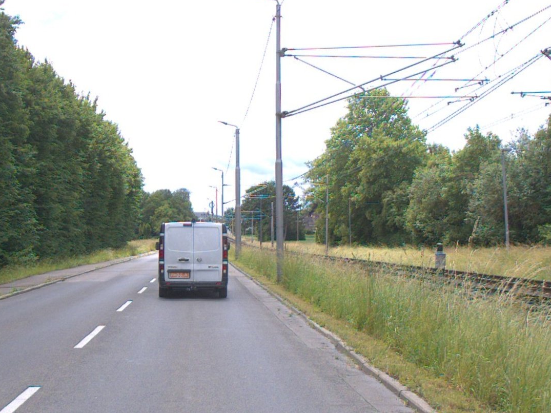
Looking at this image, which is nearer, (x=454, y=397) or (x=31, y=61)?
(x=454, y=397)

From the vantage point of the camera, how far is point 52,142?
50.4 m

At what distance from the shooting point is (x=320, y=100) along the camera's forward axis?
26.4 m

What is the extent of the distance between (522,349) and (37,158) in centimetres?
4276

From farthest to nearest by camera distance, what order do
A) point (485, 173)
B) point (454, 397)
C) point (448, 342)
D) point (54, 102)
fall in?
point (485, 173)
point (54, 102)
point (448, 342)
point (454, 397)

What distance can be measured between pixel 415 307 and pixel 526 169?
53.0 metres

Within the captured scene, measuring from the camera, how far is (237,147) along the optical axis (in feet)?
186

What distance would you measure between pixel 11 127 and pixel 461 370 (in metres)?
34.5

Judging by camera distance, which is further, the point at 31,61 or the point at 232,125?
the point at 232,125

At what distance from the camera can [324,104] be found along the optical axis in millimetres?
27322

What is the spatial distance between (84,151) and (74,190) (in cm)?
275

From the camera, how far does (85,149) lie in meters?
58.1

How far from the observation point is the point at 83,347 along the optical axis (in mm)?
11423

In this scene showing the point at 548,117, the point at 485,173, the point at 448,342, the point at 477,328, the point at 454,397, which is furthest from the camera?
the point at 548,117

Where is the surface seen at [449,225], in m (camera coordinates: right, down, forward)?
(15.30, 1.61, 74.56)

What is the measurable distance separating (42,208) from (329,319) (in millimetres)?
35767

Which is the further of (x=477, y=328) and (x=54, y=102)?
(x=54, y=102)

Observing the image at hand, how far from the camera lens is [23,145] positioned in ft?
138

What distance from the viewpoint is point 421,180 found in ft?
247

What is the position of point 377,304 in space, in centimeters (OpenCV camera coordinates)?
(153, 142, 1260)

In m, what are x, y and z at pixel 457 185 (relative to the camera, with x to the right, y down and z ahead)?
(15.13, -1.60, 70.35)

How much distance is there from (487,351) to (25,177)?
38.8 m

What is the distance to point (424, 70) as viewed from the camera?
91.2ft
